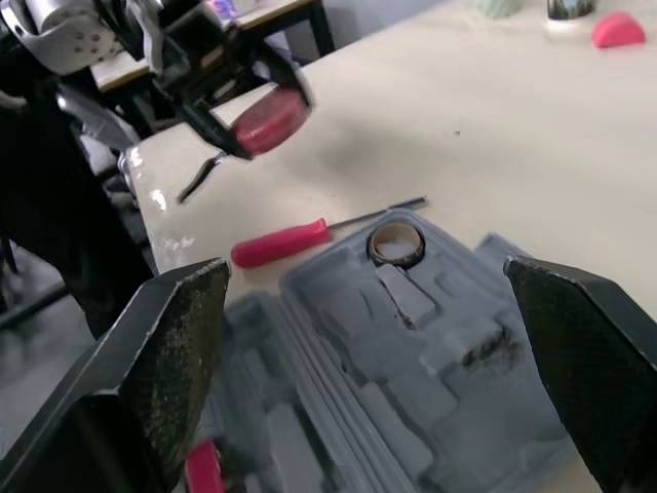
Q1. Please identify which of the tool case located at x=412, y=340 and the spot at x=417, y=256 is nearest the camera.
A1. tool case located at x=412, y=340

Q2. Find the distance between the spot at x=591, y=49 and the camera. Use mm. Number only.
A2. 450

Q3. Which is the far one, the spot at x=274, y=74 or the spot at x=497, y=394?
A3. spot at x=274, y=74

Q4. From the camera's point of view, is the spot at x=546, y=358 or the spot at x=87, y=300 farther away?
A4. spot at x=87, y=300

